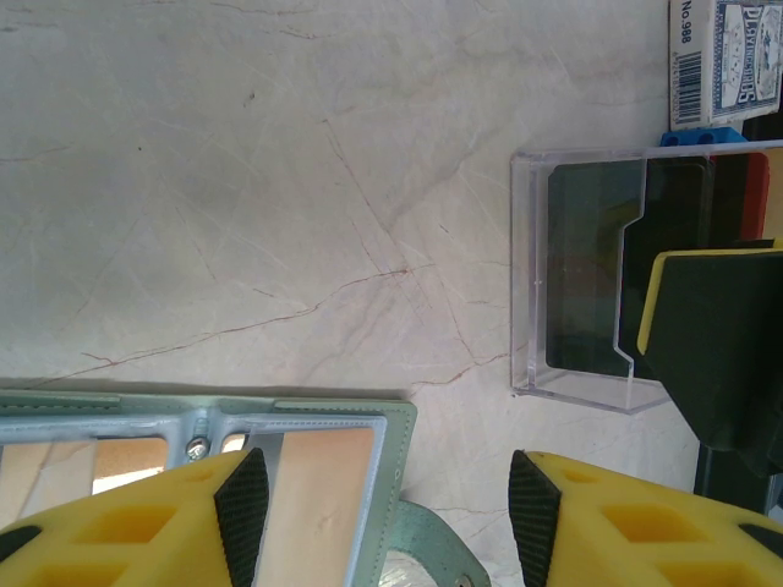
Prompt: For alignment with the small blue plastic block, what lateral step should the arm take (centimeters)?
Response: For the small blue plastic block: 15.4 cm to the right.

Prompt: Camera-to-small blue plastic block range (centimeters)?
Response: The small blue plastic block sits about 23.2 cm away.

